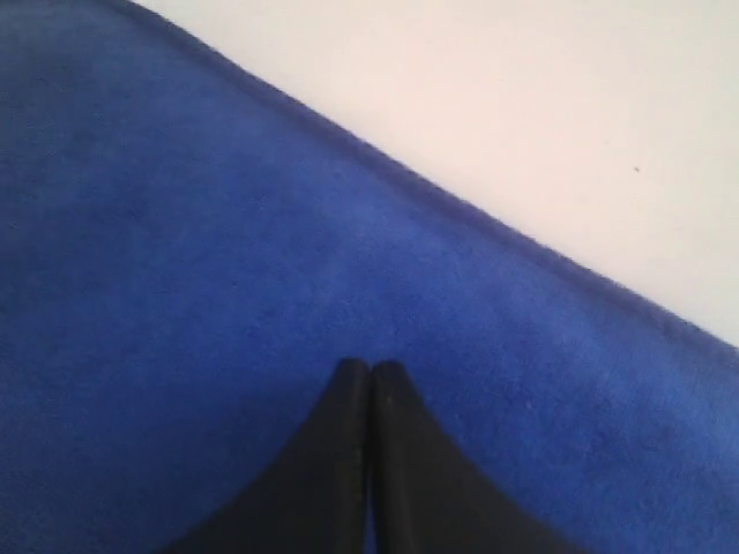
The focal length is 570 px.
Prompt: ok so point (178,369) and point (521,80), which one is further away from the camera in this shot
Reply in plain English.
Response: Of point (178,369) and point (521,80), the one sitting further away is point (521,80).

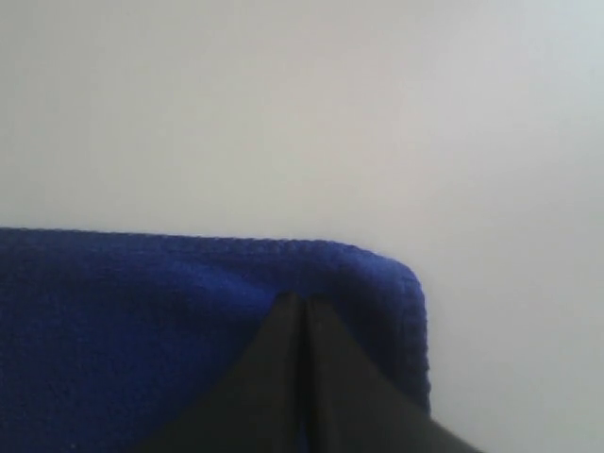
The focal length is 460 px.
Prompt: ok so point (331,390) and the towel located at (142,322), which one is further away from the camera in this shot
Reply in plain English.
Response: Of point (331,390) and the towel located at (142,322), the one sitting further away is the towel located at (142,322).

